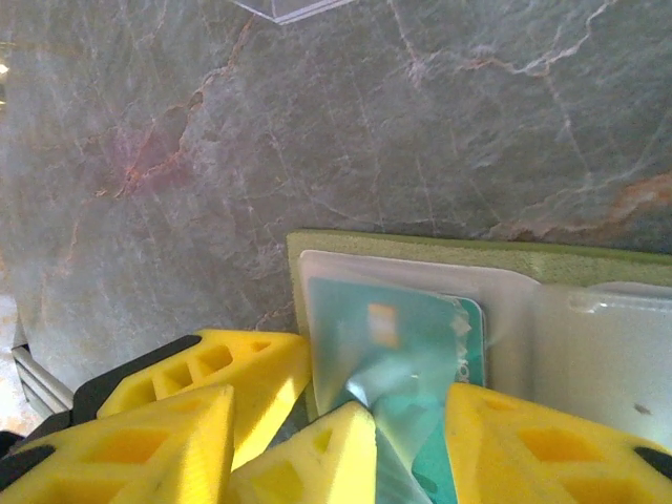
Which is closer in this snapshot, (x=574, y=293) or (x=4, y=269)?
(x=574, y=293)

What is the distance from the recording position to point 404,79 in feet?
0.309

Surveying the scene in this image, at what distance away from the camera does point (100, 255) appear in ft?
0.793

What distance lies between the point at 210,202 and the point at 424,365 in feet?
0.329

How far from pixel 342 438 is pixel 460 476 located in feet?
0.092

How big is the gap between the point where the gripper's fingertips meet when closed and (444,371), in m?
0.025

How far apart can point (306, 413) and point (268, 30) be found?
0.125 meters

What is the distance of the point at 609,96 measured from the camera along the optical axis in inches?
2.79

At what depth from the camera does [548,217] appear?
8.2 centimetres

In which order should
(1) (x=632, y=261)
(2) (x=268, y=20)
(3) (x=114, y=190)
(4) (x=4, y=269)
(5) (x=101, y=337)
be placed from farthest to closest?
(4) (x=4, y=269) > (5) (x=101, y=337) > (3) (x=114, y=190) > (2) (x=268, y=20) > (1) (x=632, y=261)

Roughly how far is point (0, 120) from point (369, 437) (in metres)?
0.353

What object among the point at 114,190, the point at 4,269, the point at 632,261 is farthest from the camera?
the point at 4,269

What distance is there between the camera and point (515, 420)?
7.2 centimetres

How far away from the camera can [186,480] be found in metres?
0.066

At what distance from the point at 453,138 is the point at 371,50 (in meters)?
0.030

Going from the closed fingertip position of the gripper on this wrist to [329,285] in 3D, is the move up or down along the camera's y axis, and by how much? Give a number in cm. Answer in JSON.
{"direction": "up", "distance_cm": 2.5}

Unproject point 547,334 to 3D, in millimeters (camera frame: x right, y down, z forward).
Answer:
(41, 17, 81)

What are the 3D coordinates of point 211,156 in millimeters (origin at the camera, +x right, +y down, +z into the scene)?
(-47, -33, 148)

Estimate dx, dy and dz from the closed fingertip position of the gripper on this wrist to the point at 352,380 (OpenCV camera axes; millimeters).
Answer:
(3, 3, 26)

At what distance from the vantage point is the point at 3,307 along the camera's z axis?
0.479 metres

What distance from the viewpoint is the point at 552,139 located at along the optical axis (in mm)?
78

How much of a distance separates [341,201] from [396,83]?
34 mm

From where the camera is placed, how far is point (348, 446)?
3.84 inches

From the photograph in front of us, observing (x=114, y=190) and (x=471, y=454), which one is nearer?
(x=471, y=454)

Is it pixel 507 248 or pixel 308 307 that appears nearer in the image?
pixel 507 248

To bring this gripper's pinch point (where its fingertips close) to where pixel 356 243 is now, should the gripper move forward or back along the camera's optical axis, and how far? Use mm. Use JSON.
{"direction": "forward", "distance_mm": 18}

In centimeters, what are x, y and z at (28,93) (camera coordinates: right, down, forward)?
(-19.2, -9.5, 25.0)
